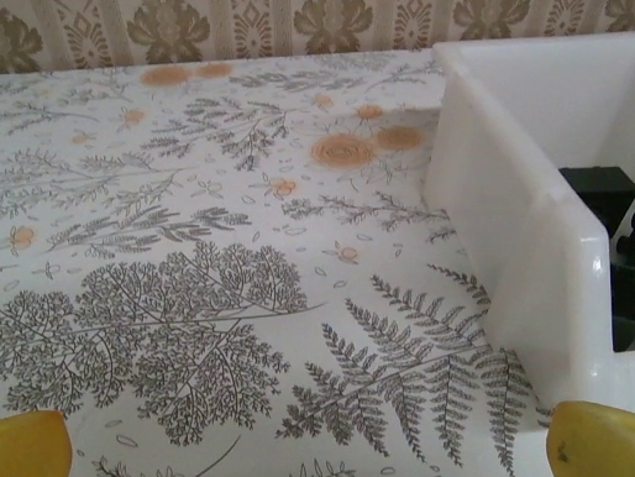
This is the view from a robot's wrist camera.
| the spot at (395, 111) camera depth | 35.2cm |
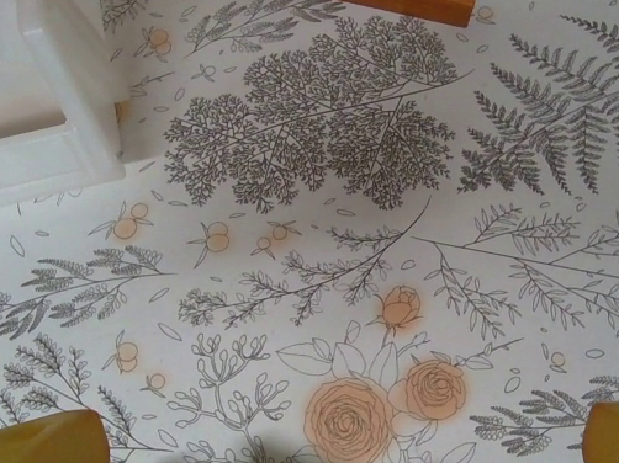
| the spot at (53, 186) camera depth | 22.1cm |
